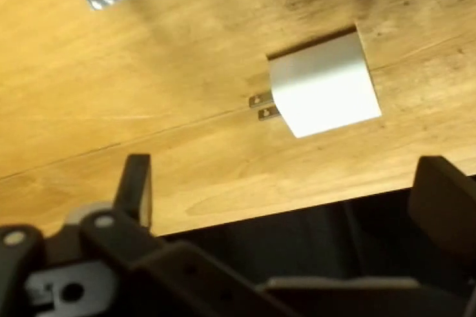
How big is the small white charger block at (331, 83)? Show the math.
Actual size ~ 4.2 cm
Edges: (273, 101), (368, 73)
Size in the image = sqrt((368 - 273)**2 + (101 - 73)**2) = 99 px
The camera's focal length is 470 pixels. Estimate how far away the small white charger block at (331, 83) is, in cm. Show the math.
Depth = focal length * actual size / size in the image = 470 * 4.2 / 99 = 19.9 cm
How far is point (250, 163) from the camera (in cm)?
31.4
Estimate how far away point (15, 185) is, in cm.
33.6
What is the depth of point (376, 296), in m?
0.088
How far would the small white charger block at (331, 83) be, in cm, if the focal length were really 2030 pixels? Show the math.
Depth = focal length * actual size / size in the image = 2030 * 4.2 / 99 = 86.1 cm
